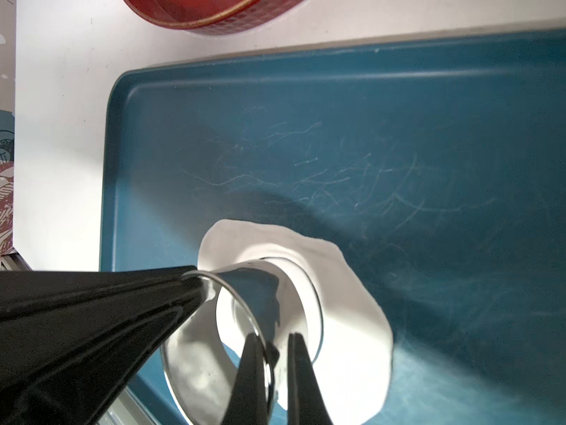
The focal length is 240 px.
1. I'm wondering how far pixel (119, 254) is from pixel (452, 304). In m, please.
0.281 m
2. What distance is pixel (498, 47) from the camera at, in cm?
8.7 cm
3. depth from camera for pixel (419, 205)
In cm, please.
10.7 cm
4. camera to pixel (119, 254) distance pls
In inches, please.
9.8 in
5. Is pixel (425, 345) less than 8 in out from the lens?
Yes
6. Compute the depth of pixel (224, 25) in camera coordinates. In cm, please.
14.3 cm
